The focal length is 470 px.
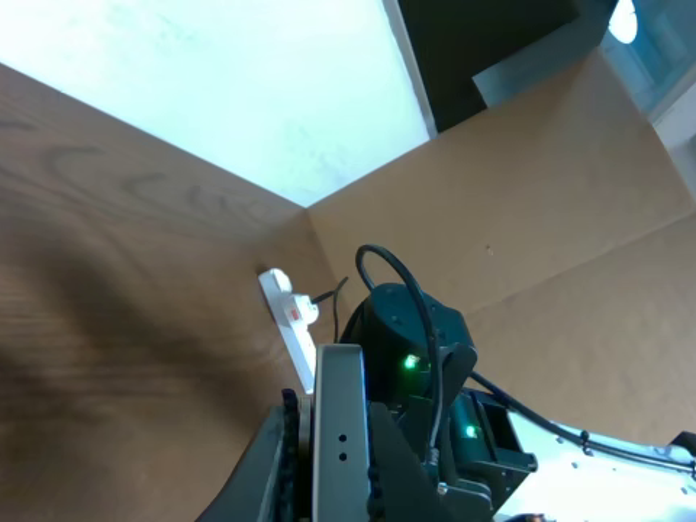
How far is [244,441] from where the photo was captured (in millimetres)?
538

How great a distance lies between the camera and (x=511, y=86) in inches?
41.20

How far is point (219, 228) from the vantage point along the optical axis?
0.730m

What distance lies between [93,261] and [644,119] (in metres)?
1.066

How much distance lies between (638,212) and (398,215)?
0.509m

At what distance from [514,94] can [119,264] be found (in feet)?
3.072

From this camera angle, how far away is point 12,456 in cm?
29.8

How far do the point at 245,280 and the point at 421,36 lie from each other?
1.597 ft

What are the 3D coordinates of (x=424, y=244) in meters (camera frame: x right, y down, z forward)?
(0.177, -0.039, 1.109)

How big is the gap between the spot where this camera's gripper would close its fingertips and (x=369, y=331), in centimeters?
17.3

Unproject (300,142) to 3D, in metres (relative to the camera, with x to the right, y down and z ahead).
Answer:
(-0.089, -0.221, 0.882)

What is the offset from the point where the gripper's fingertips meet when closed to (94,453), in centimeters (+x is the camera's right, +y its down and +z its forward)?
(-19.1, 11.3, 25.9)

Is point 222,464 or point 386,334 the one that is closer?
point 386,334

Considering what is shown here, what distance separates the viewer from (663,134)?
2.510m

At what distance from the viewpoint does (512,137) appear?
3.495 ft

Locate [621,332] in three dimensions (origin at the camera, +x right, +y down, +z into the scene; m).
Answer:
(0.567, 0.149, 0.978)

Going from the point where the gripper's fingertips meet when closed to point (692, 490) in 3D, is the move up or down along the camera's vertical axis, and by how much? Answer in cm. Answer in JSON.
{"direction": "down", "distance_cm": 13.1}

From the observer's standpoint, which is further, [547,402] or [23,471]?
[547,402]

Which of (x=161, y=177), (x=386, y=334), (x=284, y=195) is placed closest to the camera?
(x=386, y=334)

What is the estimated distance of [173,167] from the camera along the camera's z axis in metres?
0.687

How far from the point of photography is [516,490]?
1.002 ft

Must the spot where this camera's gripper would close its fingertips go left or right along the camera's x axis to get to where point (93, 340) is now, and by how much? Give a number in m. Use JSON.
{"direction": "left", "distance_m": 0.218}

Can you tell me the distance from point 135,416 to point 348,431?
39.2cm

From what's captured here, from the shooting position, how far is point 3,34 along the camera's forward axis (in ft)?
1.402

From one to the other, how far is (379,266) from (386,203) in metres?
0.152

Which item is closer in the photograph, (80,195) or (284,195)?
(80,195)

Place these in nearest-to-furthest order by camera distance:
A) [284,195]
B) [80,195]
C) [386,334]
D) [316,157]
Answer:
[386,334] → [80,195] → [316,157] → [284,195]
